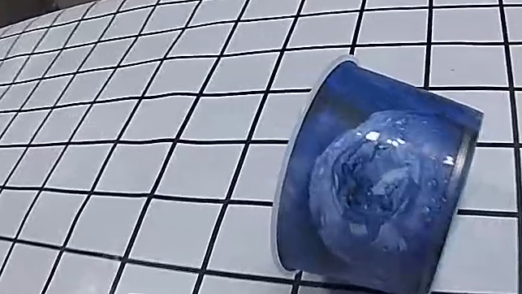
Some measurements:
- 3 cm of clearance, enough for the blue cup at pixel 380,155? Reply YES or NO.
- NO
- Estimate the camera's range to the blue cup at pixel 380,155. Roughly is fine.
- 6 in from the camera.
